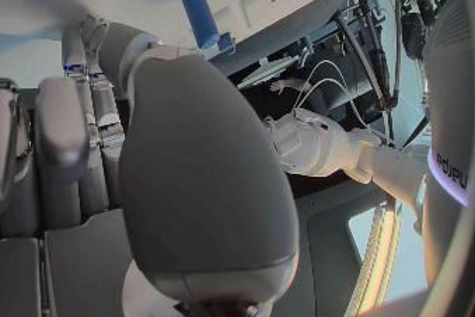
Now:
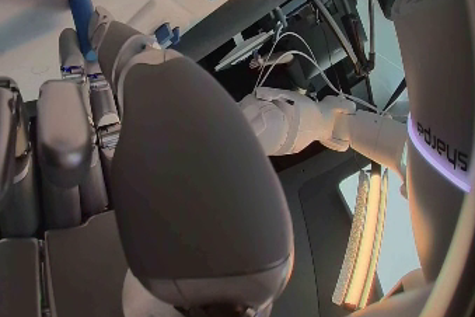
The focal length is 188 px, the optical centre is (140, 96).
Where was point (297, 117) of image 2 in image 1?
[329, 142]
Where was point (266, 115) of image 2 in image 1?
[302, 134]
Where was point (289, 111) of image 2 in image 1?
[323, 135]
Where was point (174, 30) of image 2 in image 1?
[233, 40]
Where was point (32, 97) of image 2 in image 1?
hidden
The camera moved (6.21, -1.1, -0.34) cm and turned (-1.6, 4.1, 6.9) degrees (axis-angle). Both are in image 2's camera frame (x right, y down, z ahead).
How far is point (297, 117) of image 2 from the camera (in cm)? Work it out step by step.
Match in image 1: (329, 142)
Lens distortion: too large to triangulate
Depth: about 29.0 cm
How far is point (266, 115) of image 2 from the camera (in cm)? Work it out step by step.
Match in image 1: (302, 134)
Lens distortion: too large to triangulate
Depth: about 29.1 cm
